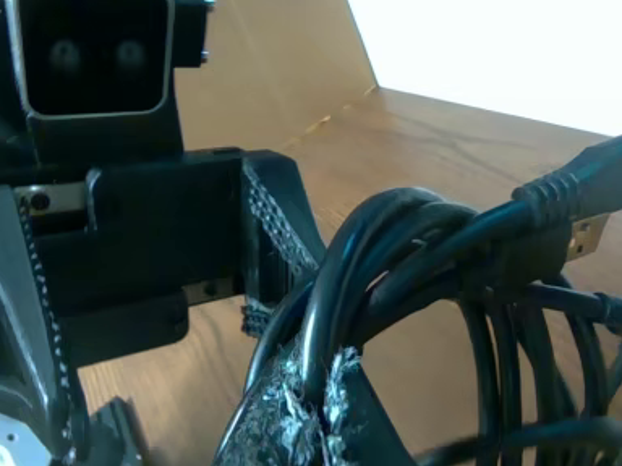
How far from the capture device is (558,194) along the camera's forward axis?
111 millimetres

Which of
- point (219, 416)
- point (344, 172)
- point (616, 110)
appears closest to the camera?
point (219, 416)

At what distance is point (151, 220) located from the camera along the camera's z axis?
0.579 ft

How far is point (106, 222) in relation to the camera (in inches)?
6.67

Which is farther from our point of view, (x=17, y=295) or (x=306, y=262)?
(x=306, y=262)

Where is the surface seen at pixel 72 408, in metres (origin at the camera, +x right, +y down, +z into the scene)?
(-0.047, 0.035, 0.104)

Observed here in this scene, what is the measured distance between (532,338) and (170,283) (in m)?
0.12

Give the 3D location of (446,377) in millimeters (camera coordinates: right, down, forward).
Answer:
(141, 151, 555)

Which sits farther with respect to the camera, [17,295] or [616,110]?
[616,110]

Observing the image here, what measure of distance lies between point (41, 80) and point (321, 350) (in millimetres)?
126

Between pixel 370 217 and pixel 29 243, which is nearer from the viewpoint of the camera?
pixel 370 217

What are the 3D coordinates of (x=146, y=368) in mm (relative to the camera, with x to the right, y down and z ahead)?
(-237, 194, 757)

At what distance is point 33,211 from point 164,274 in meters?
0.05

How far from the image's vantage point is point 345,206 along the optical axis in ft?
2.83

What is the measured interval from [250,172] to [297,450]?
0.406 feet

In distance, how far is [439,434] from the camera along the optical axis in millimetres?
511

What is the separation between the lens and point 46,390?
0.10 meters

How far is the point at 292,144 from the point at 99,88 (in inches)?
37.72

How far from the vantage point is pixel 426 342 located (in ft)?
1.96

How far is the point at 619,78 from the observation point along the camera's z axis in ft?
2.20

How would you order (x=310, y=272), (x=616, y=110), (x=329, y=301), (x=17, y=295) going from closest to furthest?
(x=329, y=301), (x=17, y=295), (x=310, y=272), (x=616, y=110)

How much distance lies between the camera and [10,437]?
432 millimetres

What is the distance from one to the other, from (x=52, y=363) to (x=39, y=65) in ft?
0.30
